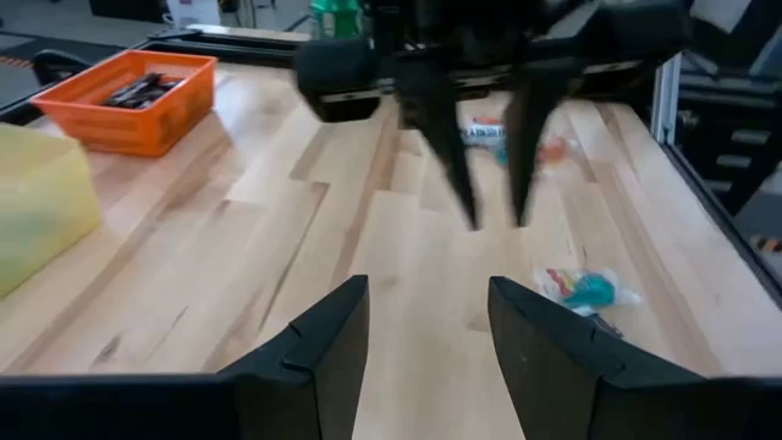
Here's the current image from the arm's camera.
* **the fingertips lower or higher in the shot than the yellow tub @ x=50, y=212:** lower
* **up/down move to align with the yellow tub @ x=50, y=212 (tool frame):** down by 0.032 m
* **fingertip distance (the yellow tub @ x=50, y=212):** 0.307 m
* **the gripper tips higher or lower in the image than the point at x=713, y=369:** higher
